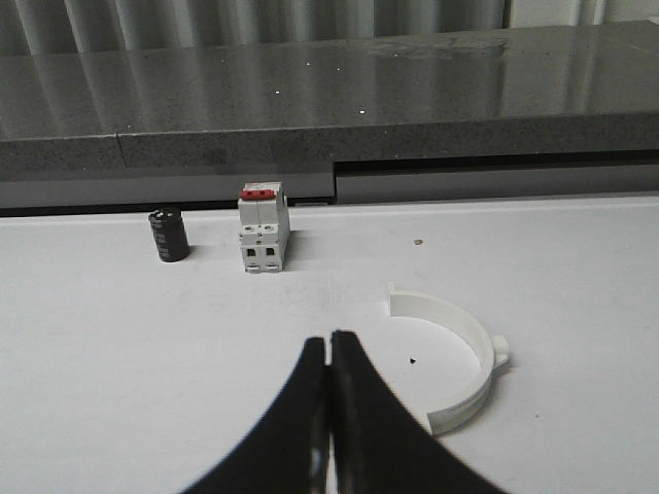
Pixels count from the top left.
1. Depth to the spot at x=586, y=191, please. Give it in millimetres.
569mm
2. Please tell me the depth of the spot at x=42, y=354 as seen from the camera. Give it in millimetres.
392mm
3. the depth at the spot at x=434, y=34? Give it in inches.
38.6in
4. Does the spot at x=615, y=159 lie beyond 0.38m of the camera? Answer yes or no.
yes
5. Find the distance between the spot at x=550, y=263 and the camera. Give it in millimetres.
455mm
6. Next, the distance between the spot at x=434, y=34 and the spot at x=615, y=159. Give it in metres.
0.530m
